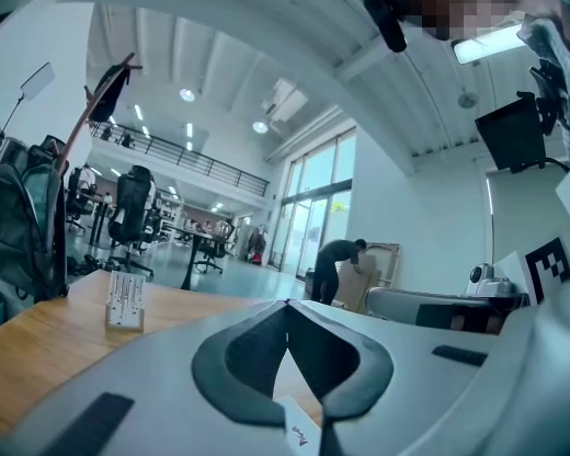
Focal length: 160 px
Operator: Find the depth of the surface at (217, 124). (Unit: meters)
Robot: 5.242 meters
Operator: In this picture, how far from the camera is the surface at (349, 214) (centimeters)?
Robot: 328.9 centimeters
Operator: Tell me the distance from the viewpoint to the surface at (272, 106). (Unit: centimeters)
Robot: 437.3 centimeters
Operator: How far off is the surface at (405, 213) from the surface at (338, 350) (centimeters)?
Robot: 300.2 centimeters
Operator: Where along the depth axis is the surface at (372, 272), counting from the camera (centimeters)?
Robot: 238.2 centimeters
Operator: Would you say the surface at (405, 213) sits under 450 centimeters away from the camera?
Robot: Yes
